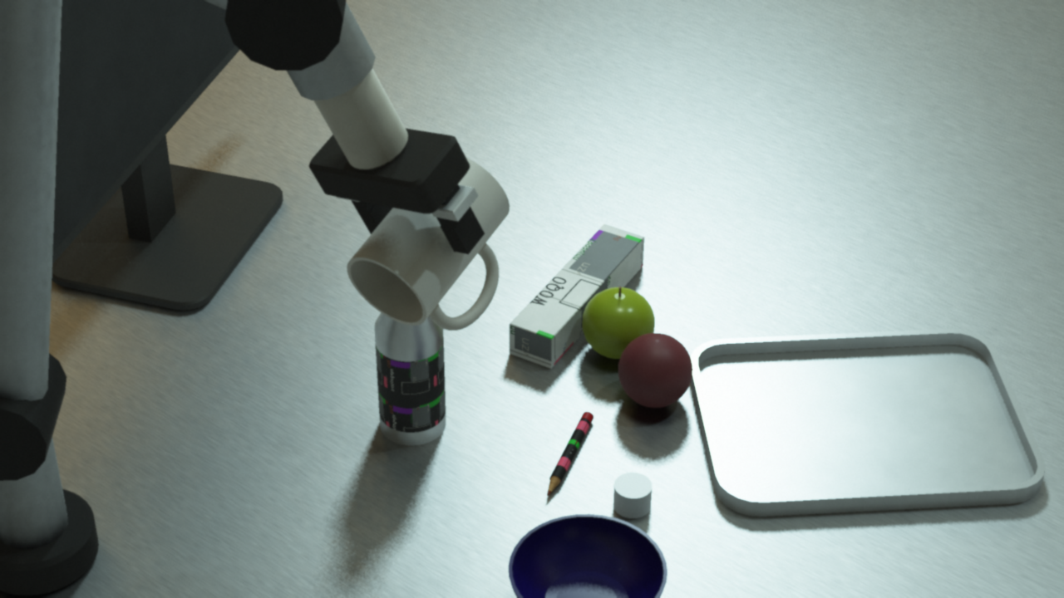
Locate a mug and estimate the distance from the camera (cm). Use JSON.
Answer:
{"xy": [428, 259], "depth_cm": 133.8}

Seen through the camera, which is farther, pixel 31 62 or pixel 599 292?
pixel 599 292

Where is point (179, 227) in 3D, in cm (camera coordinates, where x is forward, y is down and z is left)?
(192.5, -7.1, 35.3)

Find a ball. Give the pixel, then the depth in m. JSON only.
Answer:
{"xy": [655, 370], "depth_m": 1.679}

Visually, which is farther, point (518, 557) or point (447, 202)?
point (518, 557)

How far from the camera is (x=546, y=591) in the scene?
153.4 cm

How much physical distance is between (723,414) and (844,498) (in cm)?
15.3

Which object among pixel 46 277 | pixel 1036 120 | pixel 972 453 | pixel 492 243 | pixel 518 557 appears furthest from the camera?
pixel 1036 120

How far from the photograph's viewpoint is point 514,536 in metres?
1.591

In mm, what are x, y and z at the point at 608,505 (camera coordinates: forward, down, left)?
(1621, 175, -64)

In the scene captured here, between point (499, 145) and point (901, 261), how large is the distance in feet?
1.487

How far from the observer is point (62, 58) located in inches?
64.74

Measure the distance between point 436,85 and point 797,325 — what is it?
0.567m

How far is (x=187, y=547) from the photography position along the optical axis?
5.177ft

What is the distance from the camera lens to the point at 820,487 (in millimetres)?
1636

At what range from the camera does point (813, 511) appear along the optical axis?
1612 mm

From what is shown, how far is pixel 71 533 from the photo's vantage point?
154.1 centimetres

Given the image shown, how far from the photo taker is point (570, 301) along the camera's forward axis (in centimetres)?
178.8

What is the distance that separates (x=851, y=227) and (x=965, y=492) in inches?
16.28
